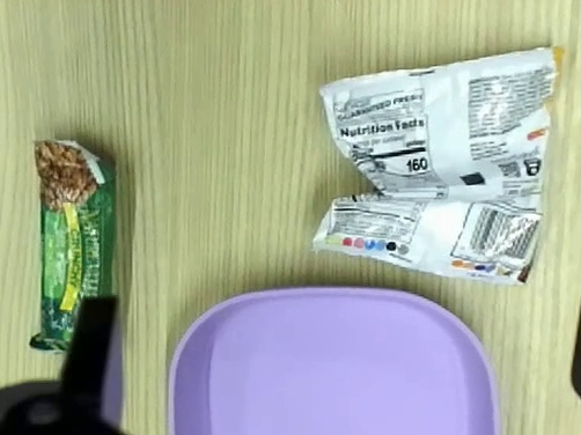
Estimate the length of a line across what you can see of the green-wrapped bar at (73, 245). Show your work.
Real span ≈ 4.3 cm
Opposite edges: (40, 245), (113, 246)
Span in pixels = √((113 - 40)² + (246 - 245)²) = 73 px
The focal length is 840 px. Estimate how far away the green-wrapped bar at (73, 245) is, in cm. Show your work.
Distance from the camera = focal length × real span / span in pixels = 840 × 4.3 / 73 = 49.5 cm
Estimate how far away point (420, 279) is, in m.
0.477
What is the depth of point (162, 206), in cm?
49.9
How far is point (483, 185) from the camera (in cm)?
42.2
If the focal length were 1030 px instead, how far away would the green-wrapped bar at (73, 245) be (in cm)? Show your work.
Distance from the camera = focal length × real span / span in pixels = 1030 × 4.3 / 73 = 60.7 cm
